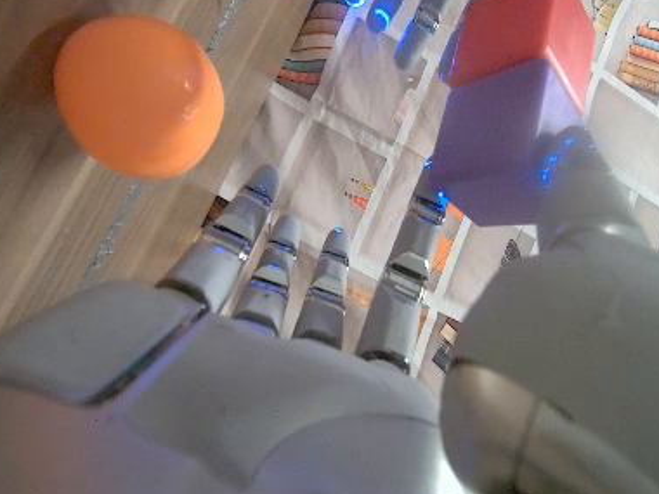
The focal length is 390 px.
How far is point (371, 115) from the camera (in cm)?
63.0
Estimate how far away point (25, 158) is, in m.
0.191
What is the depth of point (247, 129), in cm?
58.3
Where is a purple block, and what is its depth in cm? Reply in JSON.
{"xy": [507, 111], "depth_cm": 12.5}
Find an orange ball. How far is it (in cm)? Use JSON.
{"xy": [137, 78], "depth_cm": 17.2}
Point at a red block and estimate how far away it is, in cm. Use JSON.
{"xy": [526, 23], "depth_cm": 13.2}
